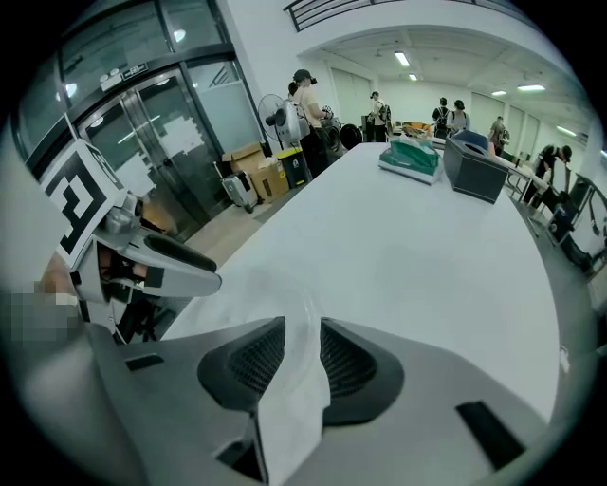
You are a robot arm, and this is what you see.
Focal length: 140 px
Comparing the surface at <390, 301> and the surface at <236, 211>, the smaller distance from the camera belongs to the surface at <390, 301>.
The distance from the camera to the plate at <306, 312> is 15.9cm.
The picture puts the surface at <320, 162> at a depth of 234.9cm.
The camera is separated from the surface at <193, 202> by 175.9cm.
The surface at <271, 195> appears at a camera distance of 187.1cm.
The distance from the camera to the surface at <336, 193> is 31.7cm.
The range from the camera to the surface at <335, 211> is 27.2cm.
